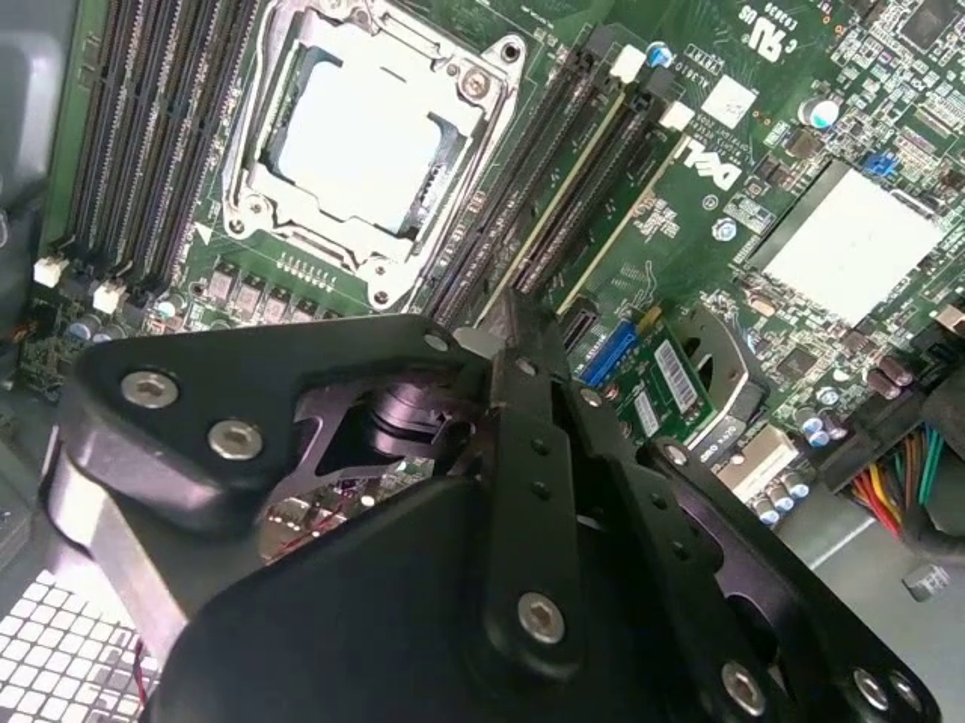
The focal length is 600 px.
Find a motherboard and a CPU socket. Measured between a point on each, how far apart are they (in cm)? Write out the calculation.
Motherboard: pixel (721, 181), depth ≈ 19.8 cm
CPU socket: pixel (373, 121), depth ≈ 18.4 cm
Gap in the image plane ≈ 11.4 cm
Depth gap = 19.8 − 18.4 = 1.4 cm
Straight-line distance = √(gap in the image plane² + depth gap²) = √(11.4² + 1.4²) = 11.5 cm
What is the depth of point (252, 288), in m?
0.218
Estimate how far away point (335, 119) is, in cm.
18.4
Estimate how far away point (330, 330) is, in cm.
10.5
